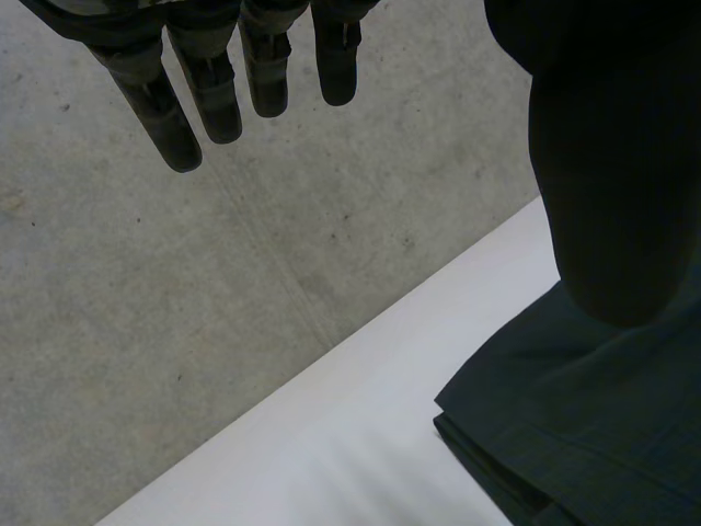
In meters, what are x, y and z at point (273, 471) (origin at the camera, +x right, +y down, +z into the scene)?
(-0.081, 0.213, 0.444)

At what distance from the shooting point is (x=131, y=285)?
589mm

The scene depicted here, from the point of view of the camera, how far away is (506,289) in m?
0.538

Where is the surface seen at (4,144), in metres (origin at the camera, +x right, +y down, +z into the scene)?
(-0.438, -0.155, 0.539)

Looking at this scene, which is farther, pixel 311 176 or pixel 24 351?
pixel 311 176

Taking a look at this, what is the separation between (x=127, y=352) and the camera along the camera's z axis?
586mm

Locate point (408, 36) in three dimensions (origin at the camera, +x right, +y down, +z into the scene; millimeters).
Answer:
(100, -408, 757)

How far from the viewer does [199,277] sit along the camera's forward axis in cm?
62.3

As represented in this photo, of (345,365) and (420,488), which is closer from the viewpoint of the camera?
(420,488)

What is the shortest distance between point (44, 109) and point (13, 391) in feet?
1.197

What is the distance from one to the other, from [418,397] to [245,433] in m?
0.270

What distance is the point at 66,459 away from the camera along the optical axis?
0.558m

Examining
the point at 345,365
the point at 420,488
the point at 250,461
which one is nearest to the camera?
the point at 420,488

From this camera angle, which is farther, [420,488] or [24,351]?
[24,351]

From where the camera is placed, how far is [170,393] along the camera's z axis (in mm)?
605

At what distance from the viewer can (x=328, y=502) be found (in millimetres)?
355

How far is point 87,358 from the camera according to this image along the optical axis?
1.863 ft

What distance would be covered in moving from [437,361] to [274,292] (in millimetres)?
295

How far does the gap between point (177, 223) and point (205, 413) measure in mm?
279

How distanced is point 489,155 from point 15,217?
0.759m

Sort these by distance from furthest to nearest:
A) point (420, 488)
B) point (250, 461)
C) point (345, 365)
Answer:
point (345, 365), point (250, 461), point (420, 488)

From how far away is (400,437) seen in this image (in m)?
0.382

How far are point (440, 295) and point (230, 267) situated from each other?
317 millimetres
